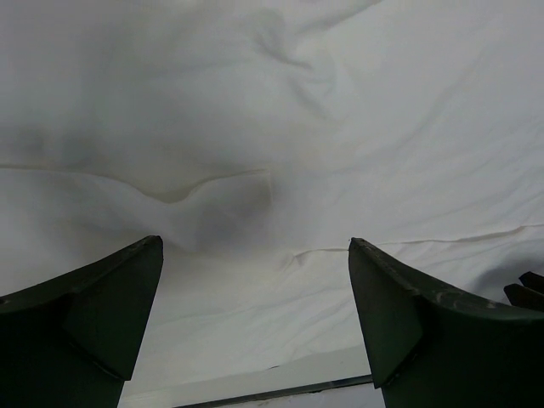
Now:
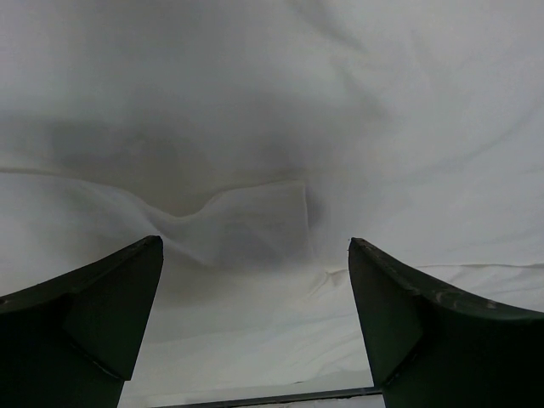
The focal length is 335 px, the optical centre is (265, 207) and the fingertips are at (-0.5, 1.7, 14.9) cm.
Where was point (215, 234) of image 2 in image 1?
[199, 220]
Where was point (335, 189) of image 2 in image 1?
[297, 179]
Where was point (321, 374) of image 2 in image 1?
[294, 358]
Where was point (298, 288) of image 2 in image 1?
[270, 269]
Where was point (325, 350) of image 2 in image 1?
[297, 332]
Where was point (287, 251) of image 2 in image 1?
[258, 235]
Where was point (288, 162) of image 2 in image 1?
[256, 155]
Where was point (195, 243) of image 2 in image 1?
[182, 228]
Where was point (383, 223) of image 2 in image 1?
[336, 207]
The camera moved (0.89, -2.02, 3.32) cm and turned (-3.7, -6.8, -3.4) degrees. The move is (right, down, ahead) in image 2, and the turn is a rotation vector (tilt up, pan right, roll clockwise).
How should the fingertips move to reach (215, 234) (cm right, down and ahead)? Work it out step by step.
Match in image 1: (199, 220)
Lens distortion: small
Corrected for the turn = (199, 220) rotated by (3.7, 6.8, 3.4) degrees = (240, 196)
Disparity in y = 196 − 234 = -38 px
Pixels from centre = 196 − 207 = -11 px
Depth = (focal length × move down − pixels from centre × move ahead) ÷ disparity = (335 × (-2.02) − (-11) × 3.32) ÷ (-38) = (-676.7 − (-36.52)) ÷ (-38) = -640.18 ÷ (-38) = 16.8 cm
Right of the camera = (x − centre x) × depth ÷ focal length = (215 − 265) × 16.8 ÷ 335 = -2.5 cm
Down from the camera = (y − centre y) × depth ÷ focal length = (234 − 207) × 16.8 ÷ 335 = 1.4 cm
From the fingertips = (right, down, depth) − fingertips = (-2.5, 1.4, 16.8) − (-0.5, 1.7, 14.9) = (-2.0, -0.3, 1.9) cm
Would the fingertips close on that exact spot? maybe
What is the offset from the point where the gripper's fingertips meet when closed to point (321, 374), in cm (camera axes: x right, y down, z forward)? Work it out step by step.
Match in image 1: (294, 358)
Lens distortion: small
Corrected for the turn = (294, 358) rotated by (3.7, 6.8, 3.4) degrees = (325, 337)
Disparity in y = 337 − 374 = -37 px
Pixels from centre = 337 − 207 = 130 px
Depth = (focal length × move down − pixels from centre × move ahead) ÷ disparity = (335 × (-2.02) − 130 × 3.32) ÷ (-37) = (-676.7 − 431.6) ÷ (-37) = -1108.3 ÷ (-37) = 30.0 cm
Right of the camera ≈ 5.1 cm
Down from the camera ≈ 15.1 cm
From the fingertips = (right, down, depth) − fingertips = (5.1, 15.1, 30.0) − (-0.5, 1.7, 14.9) = (5.6, 13.4, 15.1) cm
Would the fingertips close on that exact spot? no
